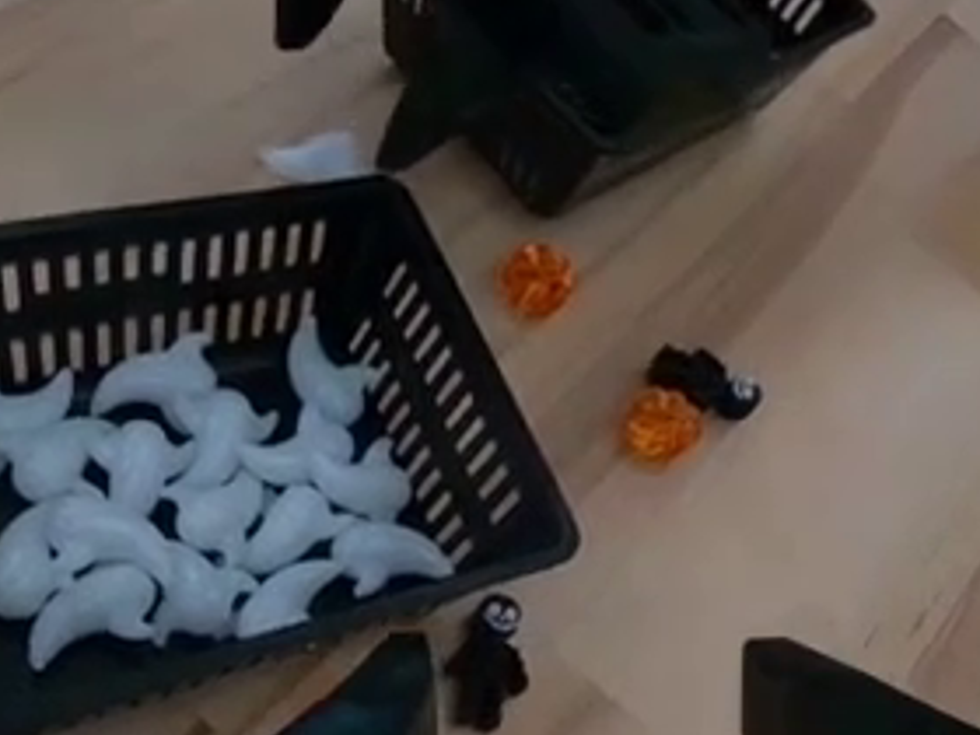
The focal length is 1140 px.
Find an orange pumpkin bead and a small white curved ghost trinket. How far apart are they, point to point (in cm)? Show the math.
Orange pumpkin bead: at (537, 267), depth ≈ 35.8 cm
Small white curved ghost trinket: at (99, 607), depth ≈ 25.9 cm
Difference in the image plane ≈ 14.2 cm
Depth difference = 35.8 − 25.9 = 9.9 cm
Distance = √(difference in the image plane² + depth difference²) = √(14.2² + 9.9²) = 17.3 cm
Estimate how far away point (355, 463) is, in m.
0.295
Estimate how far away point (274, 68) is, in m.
0.369
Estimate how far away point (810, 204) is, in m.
0.430
